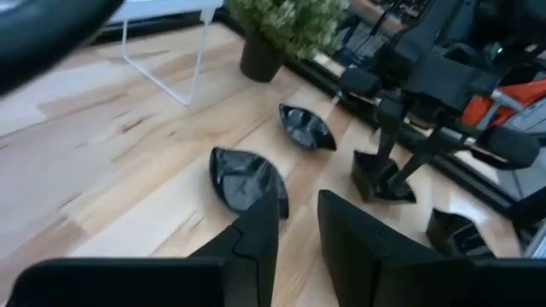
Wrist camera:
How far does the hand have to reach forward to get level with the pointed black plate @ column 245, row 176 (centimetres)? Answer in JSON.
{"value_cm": 18.5}

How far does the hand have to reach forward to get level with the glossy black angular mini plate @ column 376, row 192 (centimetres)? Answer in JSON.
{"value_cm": 24.6}

